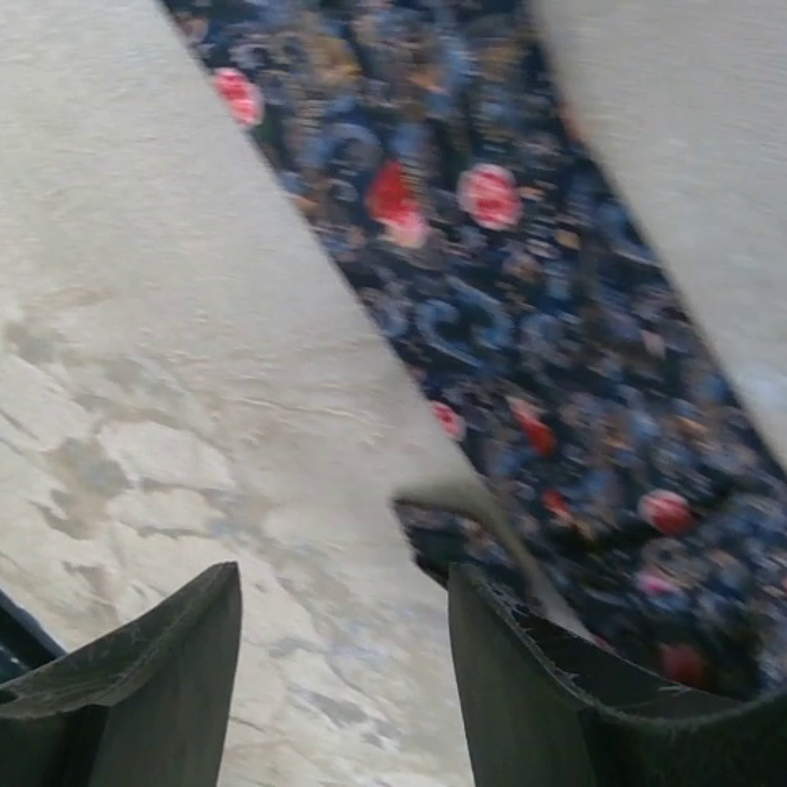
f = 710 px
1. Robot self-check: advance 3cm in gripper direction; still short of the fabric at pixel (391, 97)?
Yes.
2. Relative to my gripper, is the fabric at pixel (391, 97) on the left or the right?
Right.
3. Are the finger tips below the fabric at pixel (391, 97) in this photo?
Yes.
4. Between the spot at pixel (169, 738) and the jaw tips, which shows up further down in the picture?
The spot at pixel (169, 738).
